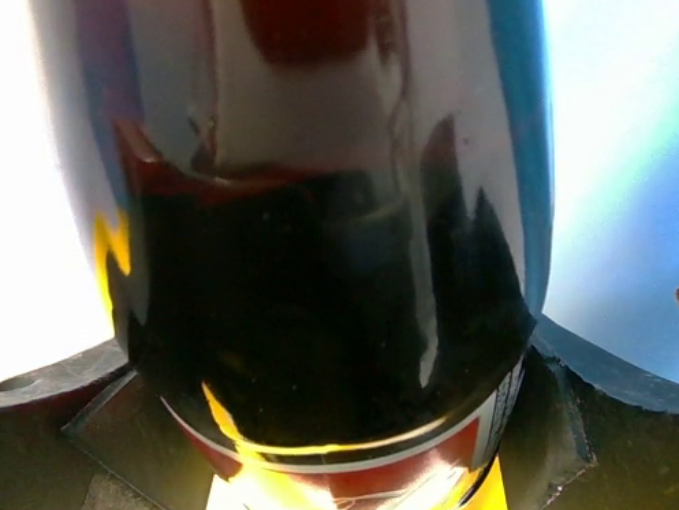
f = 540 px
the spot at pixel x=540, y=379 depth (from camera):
7.9 cm.
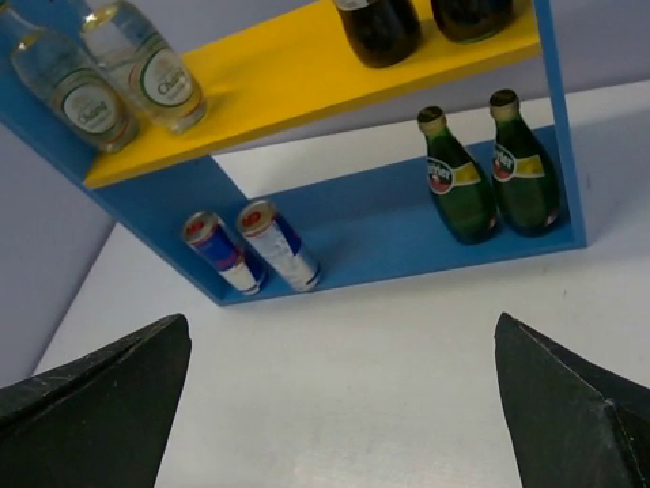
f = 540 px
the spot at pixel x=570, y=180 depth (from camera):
50.7 cm.
